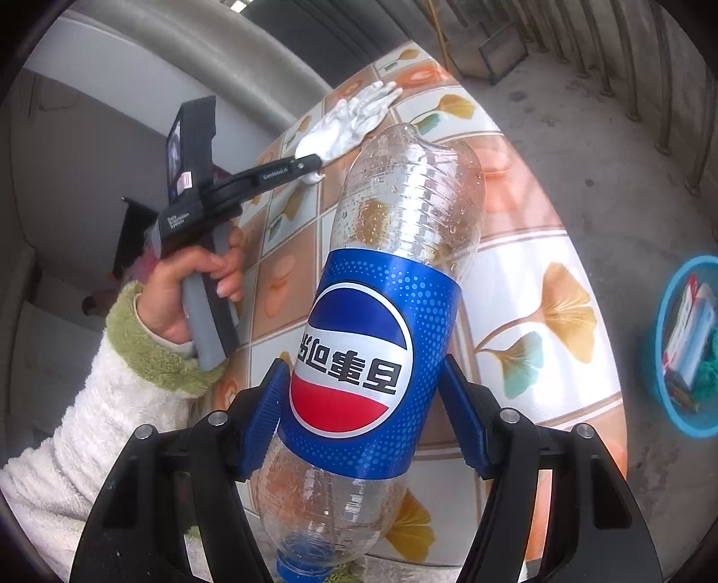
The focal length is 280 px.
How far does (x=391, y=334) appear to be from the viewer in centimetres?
9.0

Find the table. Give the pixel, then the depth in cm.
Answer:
[539,269], 10.0 cm

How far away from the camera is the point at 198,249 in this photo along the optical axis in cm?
15.7

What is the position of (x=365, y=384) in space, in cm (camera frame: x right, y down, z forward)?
(0.2, 2.9, 8.8)

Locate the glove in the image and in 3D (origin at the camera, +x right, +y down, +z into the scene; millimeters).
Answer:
(355, 119), at (-6, -183, 245)

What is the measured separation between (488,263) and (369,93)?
25.4cm

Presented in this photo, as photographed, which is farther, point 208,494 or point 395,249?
point 395,249

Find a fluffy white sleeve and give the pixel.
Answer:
(90, 426)

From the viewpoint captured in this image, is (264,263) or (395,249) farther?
(264,263)

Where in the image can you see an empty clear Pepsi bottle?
(373, 359)

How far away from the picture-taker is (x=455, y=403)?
8.7cm

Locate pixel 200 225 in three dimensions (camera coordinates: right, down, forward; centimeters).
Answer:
(-9.6, -4.2, 14.2)

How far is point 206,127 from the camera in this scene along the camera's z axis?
0.129m

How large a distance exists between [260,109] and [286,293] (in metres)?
0.780

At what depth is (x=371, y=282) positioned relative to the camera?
9.5 cm

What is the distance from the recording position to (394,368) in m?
0.089

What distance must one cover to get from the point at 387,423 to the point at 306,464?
0.035 meters

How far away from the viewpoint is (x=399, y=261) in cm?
9.5

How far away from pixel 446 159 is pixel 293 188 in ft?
0.685

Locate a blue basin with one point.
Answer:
(664, 359)

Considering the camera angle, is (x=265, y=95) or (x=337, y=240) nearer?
(x=337, y=240)

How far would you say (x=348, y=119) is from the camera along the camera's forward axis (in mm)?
254
